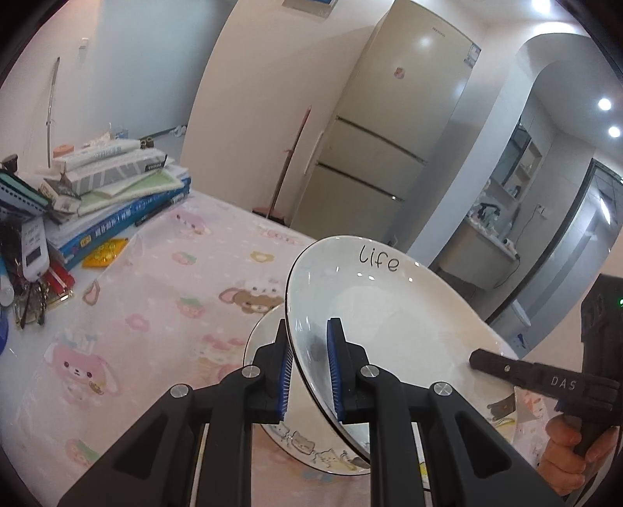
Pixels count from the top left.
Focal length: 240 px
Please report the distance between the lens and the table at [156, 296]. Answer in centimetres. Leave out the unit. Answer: 22
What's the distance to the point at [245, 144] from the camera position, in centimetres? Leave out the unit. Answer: 145
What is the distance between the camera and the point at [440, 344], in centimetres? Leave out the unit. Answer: 19
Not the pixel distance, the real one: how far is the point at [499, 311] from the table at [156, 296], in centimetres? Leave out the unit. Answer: 254
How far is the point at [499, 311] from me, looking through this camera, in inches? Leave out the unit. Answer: 69
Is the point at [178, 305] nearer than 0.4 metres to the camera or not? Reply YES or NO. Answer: YES
